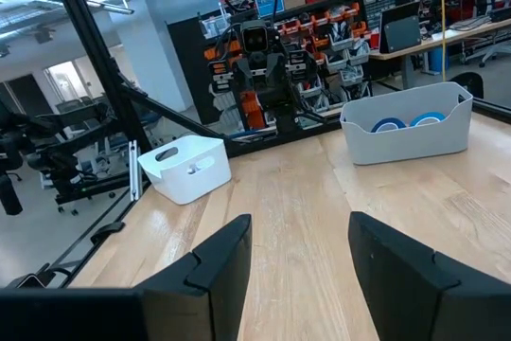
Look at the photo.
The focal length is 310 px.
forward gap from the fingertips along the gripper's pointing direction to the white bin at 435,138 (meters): 0.355
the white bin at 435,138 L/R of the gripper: right
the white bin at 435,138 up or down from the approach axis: down
